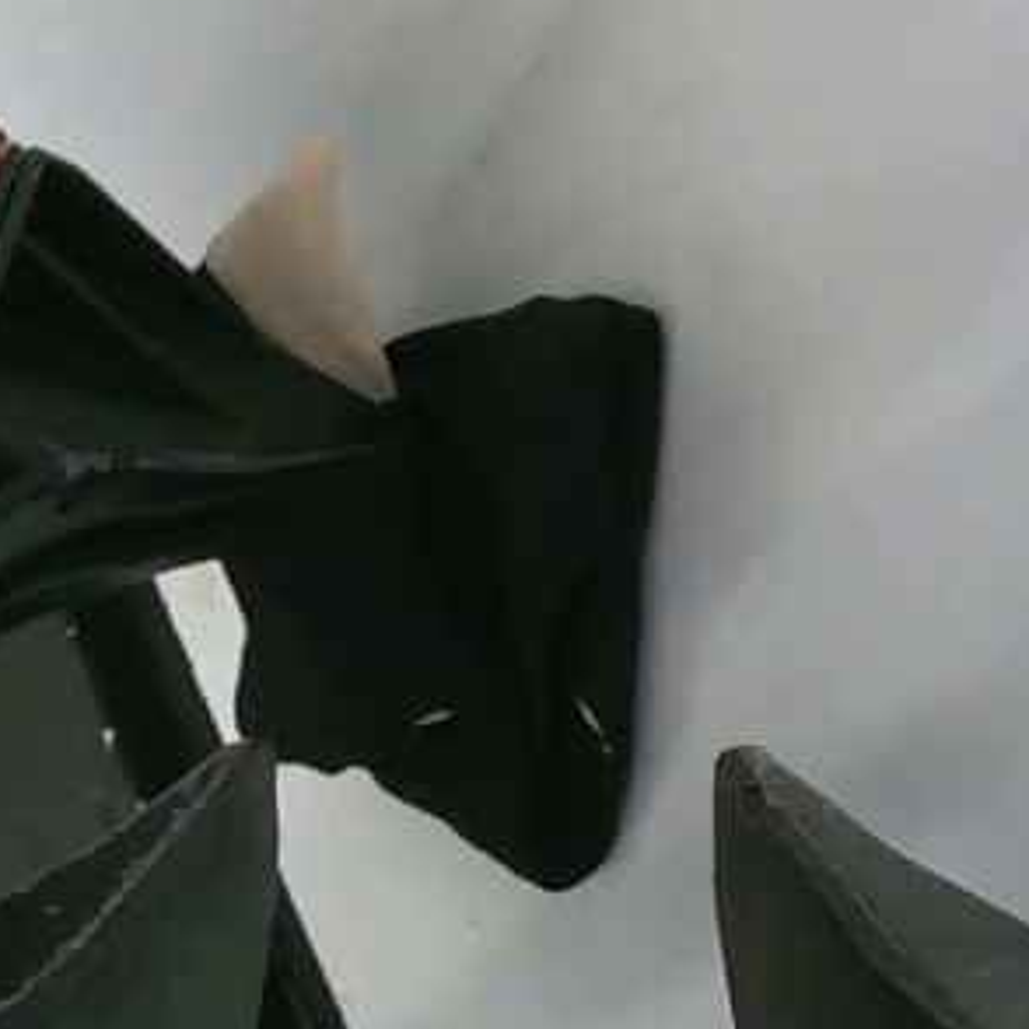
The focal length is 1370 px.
narrower than 5in, the black fabric at (x=442, y=586)? yes
